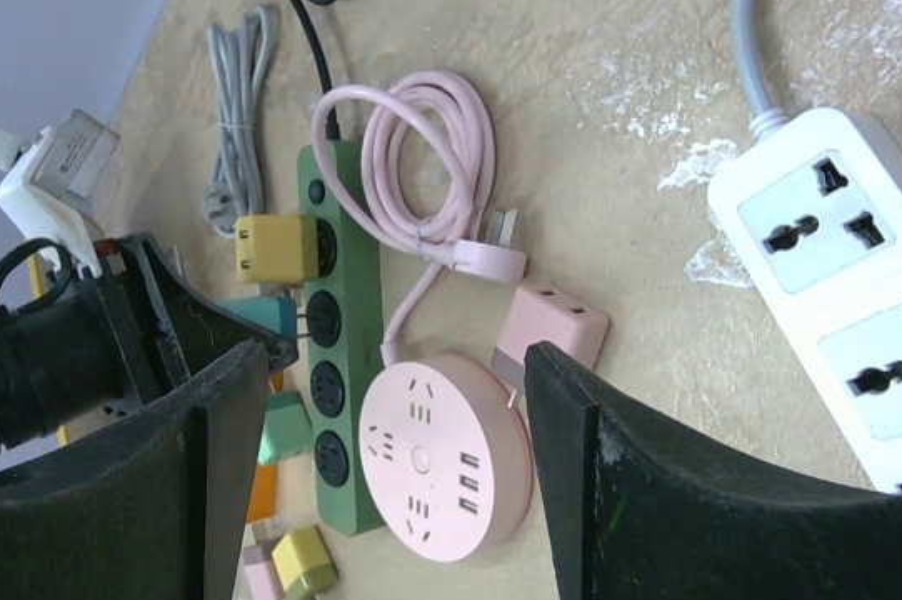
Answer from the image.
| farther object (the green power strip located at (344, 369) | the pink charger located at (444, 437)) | the green power strip |
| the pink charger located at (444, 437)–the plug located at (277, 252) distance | 14.6 cm |
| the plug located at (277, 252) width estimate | 4.9 cm |
